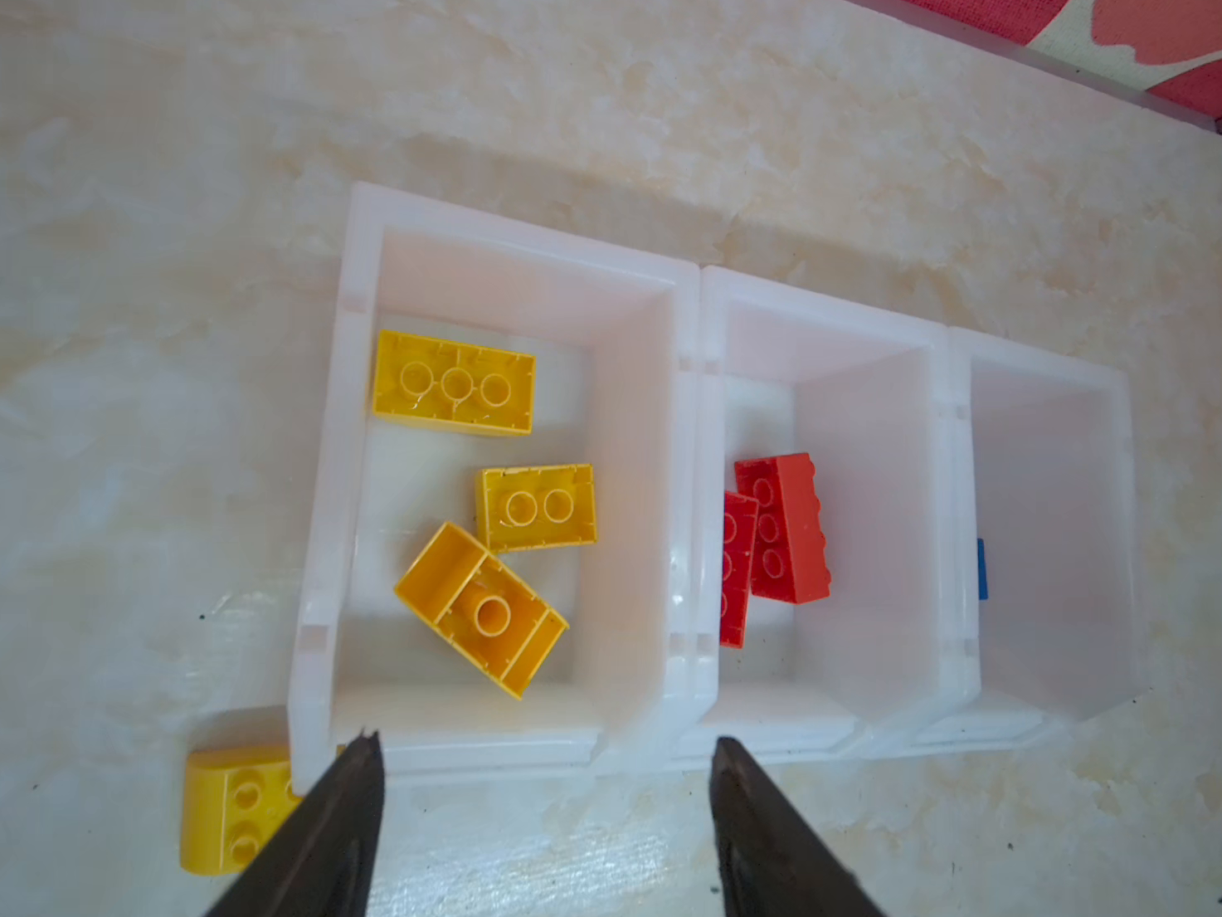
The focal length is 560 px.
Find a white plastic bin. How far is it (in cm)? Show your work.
Pixel: (455, 274)
Edges: (488, 776), (556, 232)
Size in the image = √((556 − 488)² + (776 − 232)²) = 548 px
Actual size ≈ 18.1 cm
Depth = focal length × actual size ÷ size in the image = 560 × 18.1 ÷ 548 = 18.5 cm
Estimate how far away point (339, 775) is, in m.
0.08
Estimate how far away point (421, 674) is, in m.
0.23
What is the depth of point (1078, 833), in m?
0.34
